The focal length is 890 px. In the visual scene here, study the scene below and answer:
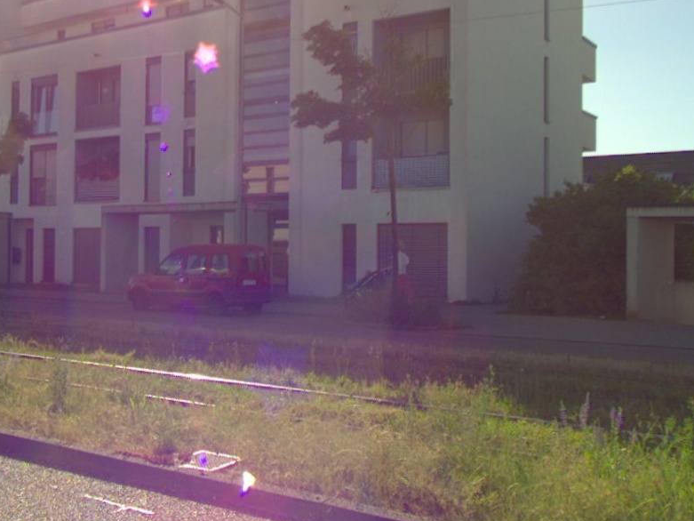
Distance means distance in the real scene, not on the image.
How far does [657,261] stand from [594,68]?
1775 cm

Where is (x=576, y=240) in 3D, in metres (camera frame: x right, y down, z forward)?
(5.63, -0.52, 24.07)

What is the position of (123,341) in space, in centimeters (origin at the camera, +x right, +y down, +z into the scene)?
(-370, 134, 1449)

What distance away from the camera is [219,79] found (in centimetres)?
3080

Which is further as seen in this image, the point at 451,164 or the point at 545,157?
the point at 545,157

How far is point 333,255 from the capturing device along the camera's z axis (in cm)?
2864

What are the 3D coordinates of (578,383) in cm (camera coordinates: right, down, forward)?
(262, 138, 1117)

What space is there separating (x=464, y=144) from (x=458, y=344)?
38.5 ft

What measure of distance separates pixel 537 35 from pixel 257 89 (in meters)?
9.82

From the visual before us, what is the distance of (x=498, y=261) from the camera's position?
2872 cm

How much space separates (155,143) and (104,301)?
775 cm

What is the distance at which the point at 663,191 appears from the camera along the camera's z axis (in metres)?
27.9

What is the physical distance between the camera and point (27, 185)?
35514 mm

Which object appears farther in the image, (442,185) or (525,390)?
(442,185)

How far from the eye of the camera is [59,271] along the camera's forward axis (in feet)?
113

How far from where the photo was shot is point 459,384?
34.4 feet

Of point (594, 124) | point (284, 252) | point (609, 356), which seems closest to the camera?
point (609, 356)

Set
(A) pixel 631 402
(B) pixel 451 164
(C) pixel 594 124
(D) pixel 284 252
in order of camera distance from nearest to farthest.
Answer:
1. (A) pixel 631 402
2. (B) pixel 451 164
3. (D) pixel 284 252
4. (C) pixel 594 124

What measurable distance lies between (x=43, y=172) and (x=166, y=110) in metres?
7.06

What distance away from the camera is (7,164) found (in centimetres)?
2707

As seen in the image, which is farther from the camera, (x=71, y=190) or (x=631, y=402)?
(x=71, y=190)

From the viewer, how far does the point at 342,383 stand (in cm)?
1018

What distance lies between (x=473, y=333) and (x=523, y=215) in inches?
501
